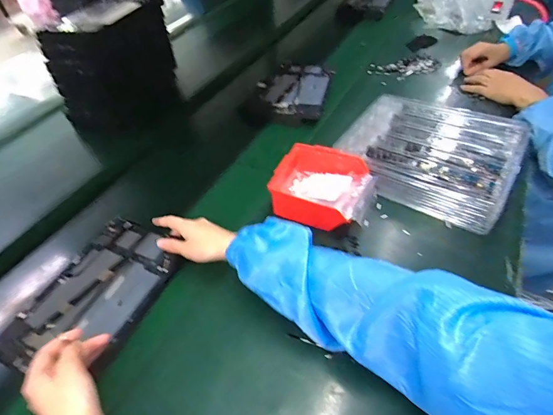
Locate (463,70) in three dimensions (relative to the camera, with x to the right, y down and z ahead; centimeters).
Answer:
(42.8, -31.3, 82.6)

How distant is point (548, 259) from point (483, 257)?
0.498 m

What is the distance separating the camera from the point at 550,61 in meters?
0.750

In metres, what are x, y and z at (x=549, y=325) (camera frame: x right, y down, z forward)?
(0.195, 0.085, 0.258)

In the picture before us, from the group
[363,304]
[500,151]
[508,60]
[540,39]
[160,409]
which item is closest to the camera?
[363,304]

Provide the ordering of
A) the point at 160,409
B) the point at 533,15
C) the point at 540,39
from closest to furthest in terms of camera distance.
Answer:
1. the point at 160,409
2. the point at 540,39
3. the point at 533,15

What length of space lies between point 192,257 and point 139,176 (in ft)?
1.286

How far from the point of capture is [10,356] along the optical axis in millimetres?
444

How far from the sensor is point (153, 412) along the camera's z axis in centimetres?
42.3

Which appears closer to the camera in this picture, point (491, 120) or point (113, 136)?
point (491, 120)

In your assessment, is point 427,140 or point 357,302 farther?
point 427,140

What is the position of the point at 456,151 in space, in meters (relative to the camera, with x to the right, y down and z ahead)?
(0.292, -0.091, 0.587)

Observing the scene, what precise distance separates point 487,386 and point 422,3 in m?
1.011

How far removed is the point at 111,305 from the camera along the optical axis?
1.602 ft

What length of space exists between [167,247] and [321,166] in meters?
0.288

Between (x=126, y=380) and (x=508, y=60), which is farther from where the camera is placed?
(x=508, y=60)

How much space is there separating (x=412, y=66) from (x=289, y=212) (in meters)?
0.521

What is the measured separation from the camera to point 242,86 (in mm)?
1230

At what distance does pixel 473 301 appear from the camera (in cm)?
29.3

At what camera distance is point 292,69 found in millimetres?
868

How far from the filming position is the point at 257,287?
0.435 m

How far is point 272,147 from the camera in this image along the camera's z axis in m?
0.708

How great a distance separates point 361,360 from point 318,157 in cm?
33.8
